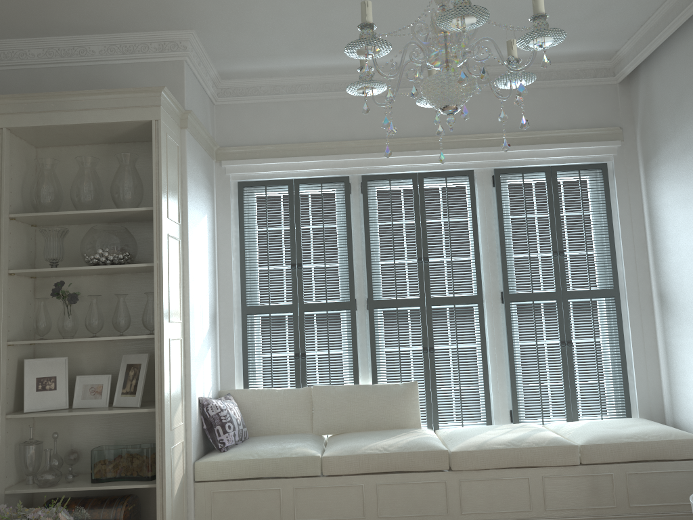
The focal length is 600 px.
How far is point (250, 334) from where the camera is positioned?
4571mm

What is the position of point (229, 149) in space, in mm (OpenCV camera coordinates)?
(-912, -854, 4660)

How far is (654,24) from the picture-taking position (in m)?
4.02

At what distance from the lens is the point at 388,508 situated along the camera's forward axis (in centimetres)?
363

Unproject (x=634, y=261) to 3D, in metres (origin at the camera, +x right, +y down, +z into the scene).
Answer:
(2.17, 0.01, 4.53)

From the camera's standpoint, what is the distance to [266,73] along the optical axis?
15.1 ft

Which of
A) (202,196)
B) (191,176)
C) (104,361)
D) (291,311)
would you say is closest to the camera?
(104,361)

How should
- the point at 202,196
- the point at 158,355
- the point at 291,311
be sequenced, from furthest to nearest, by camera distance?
the point at 291,311
the point at 202,196
the point at 158,355

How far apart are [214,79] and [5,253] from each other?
1998 millimetres

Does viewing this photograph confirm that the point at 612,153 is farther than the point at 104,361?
Yes

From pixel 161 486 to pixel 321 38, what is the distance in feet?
9.76

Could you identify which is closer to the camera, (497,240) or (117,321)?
(117,321)

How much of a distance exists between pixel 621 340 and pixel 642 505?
1.24 m

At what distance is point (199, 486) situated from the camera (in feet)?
12.0

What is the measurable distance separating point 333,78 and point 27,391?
303 cm

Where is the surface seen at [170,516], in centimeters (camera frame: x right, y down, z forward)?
(-97, 141, 331)

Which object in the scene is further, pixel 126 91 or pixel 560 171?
pixel 560 171

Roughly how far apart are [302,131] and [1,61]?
6.84ft

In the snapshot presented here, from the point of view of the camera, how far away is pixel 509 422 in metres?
4.45

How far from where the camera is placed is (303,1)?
3603 mm

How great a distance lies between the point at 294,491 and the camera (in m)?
3.64

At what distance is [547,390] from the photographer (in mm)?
4420

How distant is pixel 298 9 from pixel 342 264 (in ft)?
6.06
